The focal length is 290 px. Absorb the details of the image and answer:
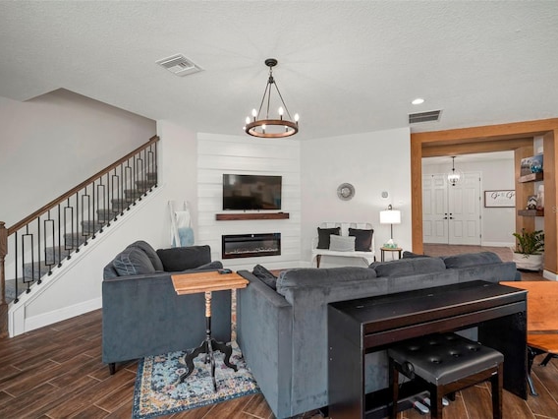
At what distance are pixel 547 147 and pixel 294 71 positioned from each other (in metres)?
5.11

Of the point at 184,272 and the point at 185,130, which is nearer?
the point at 184,272

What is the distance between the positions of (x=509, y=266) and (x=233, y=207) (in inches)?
175

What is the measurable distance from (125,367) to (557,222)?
6676 mm

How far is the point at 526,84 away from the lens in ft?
12.1

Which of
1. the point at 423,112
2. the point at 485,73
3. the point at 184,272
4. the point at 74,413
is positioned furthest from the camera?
the point at 423,112

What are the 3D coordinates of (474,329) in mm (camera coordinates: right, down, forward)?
(1540, 940, 2350)

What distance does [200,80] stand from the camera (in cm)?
341

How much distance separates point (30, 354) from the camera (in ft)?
8.77

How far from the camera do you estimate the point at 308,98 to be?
4.06 metres

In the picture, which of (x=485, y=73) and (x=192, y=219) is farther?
(x=192, y=219)

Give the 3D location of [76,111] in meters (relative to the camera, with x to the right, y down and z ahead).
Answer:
(-3.35, -1.61, 4.77)

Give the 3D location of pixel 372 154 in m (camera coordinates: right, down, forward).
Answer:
(1.87, -1.09, 5.92)

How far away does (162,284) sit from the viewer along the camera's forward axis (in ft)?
8.07

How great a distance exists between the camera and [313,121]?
5.13m

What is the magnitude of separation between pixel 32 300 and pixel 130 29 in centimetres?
306

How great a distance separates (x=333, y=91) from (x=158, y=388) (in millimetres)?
3663

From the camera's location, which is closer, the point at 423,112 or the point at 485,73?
the point at 485,73

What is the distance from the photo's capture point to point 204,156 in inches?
228

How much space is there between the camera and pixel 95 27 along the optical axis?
235 centimetres

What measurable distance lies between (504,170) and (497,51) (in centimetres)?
826

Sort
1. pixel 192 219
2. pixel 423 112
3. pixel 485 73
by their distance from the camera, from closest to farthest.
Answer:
pixel 485 73, pixel 423 112, pixel 192 219

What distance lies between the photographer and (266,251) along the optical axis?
20.6 feet
